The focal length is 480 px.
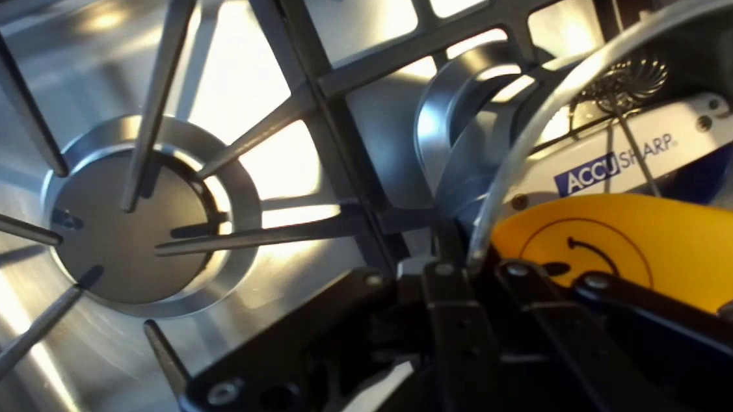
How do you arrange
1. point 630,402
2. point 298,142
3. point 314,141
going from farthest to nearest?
point 298,142
point 314,141
point 630,402

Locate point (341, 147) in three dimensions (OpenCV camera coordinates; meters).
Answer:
(-0.014, -0.033, 0.267)

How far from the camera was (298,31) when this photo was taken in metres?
0.260

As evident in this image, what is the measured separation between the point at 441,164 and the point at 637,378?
24.6 cm

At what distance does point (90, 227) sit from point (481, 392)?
0.900 feet

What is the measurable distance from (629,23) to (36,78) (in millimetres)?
378

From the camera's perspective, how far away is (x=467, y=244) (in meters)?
0.153

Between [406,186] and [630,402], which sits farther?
[406,186]

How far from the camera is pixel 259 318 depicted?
1.112 ft

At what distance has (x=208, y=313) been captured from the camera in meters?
0.334

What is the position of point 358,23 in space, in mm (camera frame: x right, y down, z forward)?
(-5, -118, 305)

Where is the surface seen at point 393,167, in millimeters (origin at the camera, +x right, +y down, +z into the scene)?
(19, -27, 332)

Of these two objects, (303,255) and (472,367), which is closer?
(472,367)

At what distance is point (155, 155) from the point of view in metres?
0.283

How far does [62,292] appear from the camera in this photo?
1.001ft

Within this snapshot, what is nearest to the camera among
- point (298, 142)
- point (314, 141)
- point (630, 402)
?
point (630, 402)

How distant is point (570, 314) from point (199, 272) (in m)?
0.256

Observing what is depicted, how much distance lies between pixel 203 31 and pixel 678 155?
0.857 feet

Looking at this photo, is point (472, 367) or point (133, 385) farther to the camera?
point (133, 385)

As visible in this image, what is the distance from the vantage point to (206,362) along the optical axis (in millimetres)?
341

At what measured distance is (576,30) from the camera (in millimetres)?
323

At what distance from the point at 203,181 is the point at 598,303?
0.780 feet

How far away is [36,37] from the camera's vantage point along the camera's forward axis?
273 mm
